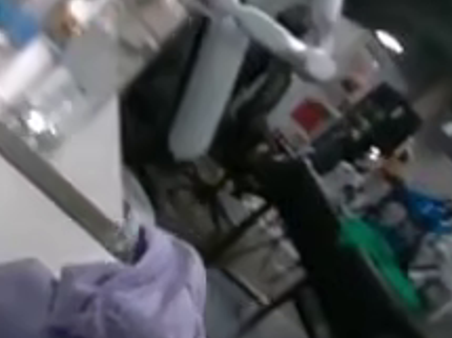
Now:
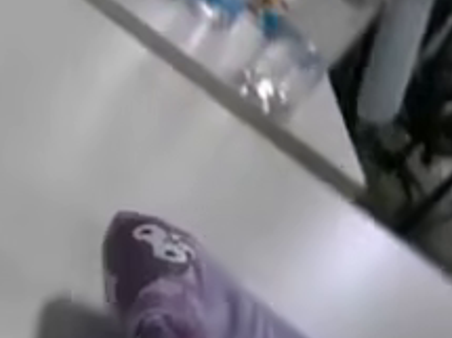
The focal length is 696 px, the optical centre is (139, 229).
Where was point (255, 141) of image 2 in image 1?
[14, 178]
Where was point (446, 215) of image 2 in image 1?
[251, 246]
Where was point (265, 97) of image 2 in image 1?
[36, 131]
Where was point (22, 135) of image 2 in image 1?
out of view
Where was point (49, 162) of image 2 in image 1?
out of view
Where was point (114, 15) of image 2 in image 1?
out of view
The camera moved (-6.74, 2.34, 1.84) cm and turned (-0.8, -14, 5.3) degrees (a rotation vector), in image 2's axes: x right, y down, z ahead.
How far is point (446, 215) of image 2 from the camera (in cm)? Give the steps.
Same point in image 1: (251, 246)
Lens distortion: small
Without the rotation = (251, 246) rotated by (0.8, 14, -5.3) degrees = (437, 218)
Disparity in x = 437 - 446 = -9 px, too small to triangulate
Depth by eye: about 408.7 cm
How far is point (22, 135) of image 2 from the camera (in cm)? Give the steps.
Same point in image 1: out of view, so can't triangulate
Depth by eye: about 35.5 cm
